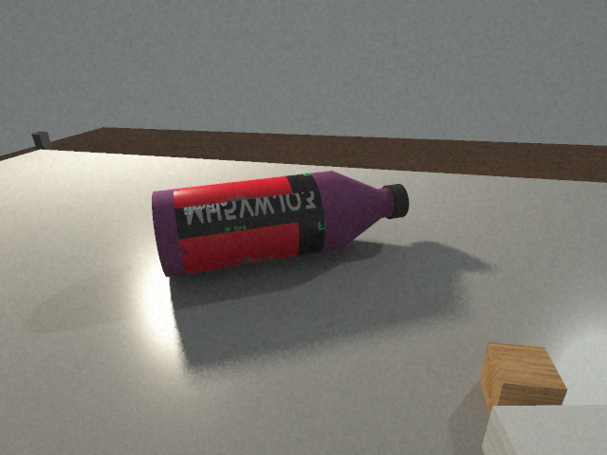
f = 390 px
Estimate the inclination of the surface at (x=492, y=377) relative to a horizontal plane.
90°
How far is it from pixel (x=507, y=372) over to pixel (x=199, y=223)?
20.3 centimetres
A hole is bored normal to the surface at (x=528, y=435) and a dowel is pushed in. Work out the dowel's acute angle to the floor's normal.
0°
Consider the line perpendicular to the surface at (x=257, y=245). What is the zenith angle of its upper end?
81°
